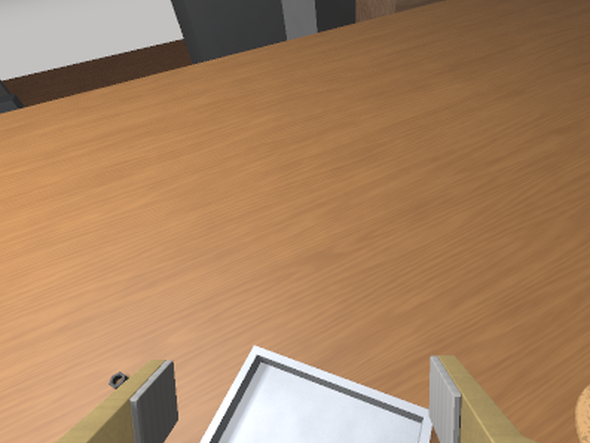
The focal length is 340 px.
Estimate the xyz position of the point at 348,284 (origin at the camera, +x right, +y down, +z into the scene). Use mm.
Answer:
(58, 68, 357)

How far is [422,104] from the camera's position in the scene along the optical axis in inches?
24.02

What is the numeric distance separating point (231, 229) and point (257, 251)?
0.186ft

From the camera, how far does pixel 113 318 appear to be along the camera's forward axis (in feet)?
1.221

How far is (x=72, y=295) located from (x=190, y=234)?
0.141m

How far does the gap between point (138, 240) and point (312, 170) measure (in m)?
0.253

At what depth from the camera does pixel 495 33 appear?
81.6 centimetres

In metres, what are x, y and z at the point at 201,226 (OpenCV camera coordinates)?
(-0.120, 0.008, 0.456)

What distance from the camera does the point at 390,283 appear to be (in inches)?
13.79

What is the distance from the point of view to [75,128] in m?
0.711

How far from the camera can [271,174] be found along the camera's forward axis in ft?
1.699

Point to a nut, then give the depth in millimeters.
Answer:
[116, 378], 320 millimeters

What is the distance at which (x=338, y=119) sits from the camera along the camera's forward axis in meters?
0.610

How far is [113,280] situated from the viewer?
1.349 feet
